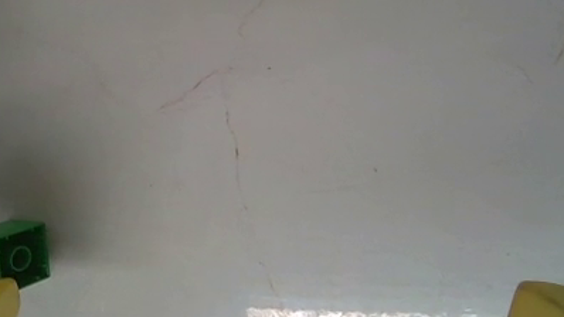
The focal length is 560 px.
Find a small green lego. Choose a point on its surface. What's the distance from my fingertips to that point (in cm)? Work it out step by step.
Where the fingertips would meet: pixel (233, 306), depth ~ 9.4 cm
Small green lego: pixel (16, 242), depth ~ 29.6 cm
Forward = object depth - fingertip depth = 29.6 - 9.4 = 20.2 cm
Right of the fingertips ~ -11.3 cm
Down from the fingertips ~ 3.9 cm
Distance = sqrt(forward**2 + right**2 + down**2) = sqrt(20.2**2 + (-11.3)**2 + 3.9**2) = 23.5 cm
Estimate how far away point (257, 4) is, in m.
0.224
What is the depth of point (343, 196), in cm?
21.1
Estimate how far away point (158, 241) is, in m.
0.264
